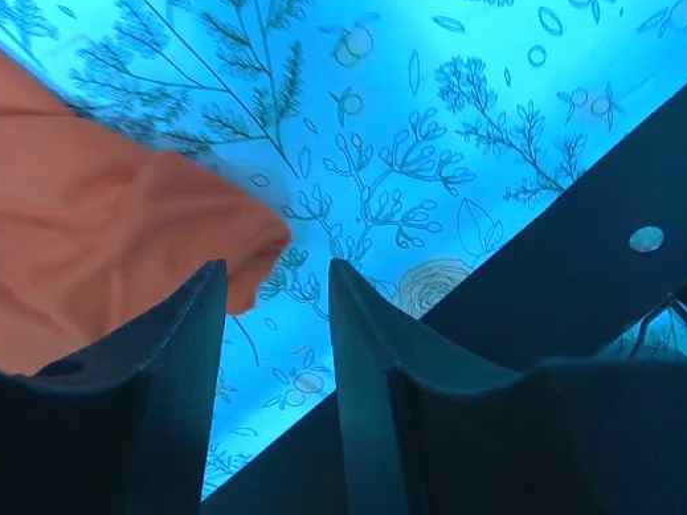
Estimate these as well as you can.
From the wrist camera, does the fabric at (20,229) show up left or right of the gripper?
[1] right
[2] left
2
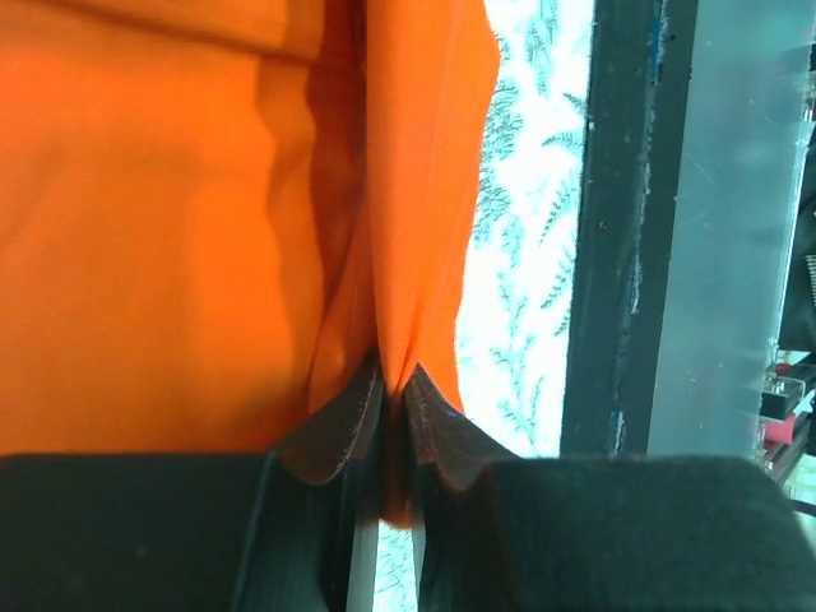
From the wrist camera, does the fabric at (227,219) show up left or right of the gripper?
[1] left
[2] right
1
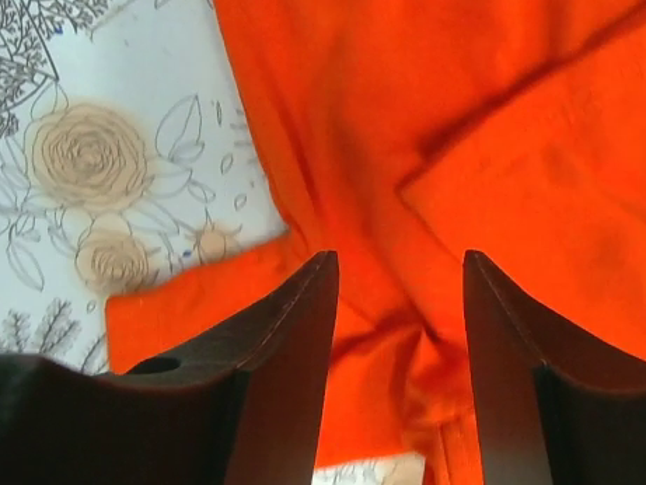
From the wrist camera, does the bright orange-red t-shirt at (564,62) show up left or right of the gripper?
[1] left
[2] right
2
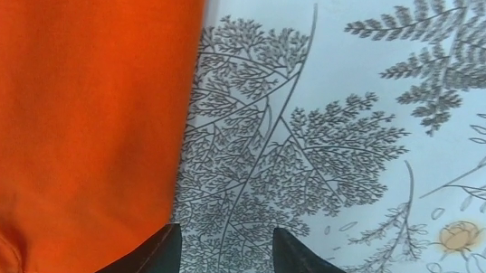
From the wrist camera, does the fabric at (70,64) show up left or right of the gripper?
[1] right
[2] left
2
